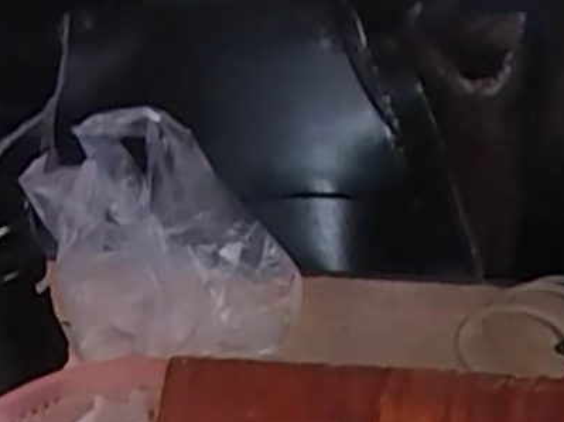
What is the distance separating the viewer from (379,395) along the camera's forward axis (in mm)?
571

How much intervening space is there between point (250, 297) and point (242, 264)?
3.7cm

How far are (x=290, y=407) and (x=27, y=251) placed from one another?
342mm

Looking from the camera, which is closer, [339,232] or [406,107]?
[339,232]

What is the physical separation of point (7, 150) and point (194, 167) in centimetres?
88.1

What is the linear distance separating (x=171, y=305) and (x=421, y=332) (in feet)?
0.89

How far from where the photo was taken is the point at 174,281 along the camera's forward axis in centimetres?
97.2

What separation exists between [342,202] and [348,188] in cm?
11.8

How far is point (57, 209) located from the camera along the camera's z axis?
3.082 feet

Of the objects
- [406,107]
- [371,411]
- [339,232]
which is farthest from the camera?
[406,107]

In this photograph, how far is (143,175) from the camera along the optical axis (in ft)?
3.18

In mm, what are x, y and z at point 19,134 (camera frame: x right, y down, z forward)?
(-501, -145, 1768)

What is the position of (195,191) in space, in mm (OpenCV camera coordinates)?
(-93, -21, 1000)

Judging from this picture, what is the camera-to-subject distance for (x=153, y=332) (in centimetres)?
97.1

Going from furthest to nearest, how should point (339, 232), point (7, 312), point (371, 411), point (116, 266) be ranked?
point (339, 232)
point (116, 266)
point (7, 312)
point (371, 411)

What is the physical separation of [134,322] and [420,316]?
1.011ft

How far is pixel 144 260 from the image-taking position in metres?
0.95

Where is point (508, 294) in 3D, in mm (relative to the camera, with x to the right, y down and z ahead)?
(247, 91, 1012)

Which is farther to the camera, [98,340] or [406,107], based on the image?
[406,107]

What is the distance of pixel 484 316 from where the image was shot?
0.98m

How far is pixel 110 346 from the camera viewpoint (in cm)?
96.6

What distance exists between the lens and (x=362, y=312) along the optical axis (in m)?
1.02

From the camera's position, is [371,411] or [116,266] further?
[116,266]
